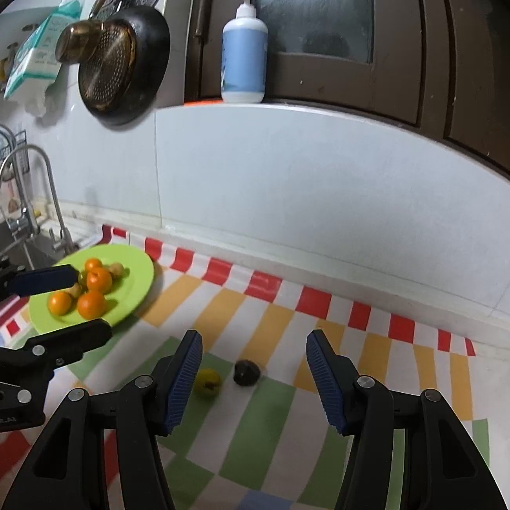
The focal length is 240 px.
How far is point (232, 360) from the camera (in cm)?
24.5
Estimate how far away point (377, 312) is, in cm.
29.6
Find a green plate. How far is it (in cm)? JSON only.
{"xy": [132, 274], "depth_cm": 33.2}
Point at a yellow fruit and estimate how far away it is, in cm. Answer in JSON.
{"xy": [208, 383], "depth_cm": 19.8}
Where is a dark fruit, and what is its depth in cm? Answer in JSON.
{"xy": [246, 372], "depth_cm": 21.2}
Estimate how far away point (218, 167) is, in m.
0.300
